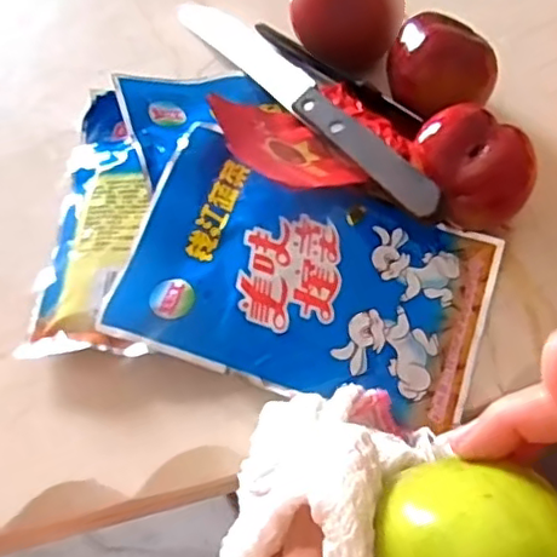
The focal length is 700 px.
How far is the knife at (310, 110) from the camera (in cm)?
32.6
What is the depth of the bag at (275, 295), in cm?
28.2
